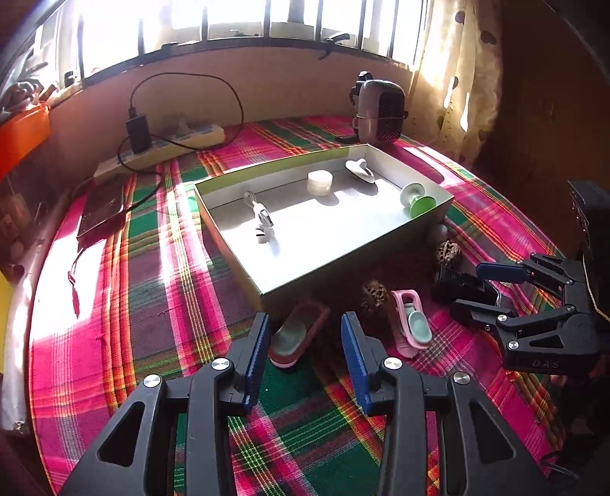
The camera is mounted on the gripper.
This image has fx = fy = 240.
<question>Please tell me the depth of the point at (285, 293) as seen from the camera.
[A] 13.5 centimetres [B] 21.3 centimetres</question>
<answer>A</answer>
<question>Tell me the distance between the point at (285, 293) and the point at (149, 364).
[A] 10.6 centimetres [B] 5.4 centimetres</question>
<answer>A</answer>
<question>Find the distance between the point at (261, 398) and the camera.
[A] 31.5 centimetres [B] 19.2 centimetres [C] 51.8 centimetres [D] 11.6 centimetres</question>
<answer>D</answer>
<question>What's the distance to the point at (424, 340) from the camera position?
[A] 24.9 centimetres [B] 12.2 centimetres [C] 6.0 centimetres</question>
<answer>B</answer>
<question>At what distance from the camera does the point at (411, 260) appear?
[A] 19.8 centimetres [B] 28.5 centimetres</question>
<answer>A</answer>
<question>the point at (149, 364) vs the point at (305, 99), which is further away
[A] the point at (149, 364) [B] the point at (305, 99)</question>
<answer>B</answer>
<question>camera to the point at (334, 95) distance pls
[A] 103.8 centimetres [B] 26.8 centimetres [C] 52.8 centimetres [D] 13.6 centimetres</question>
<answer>C</answer>
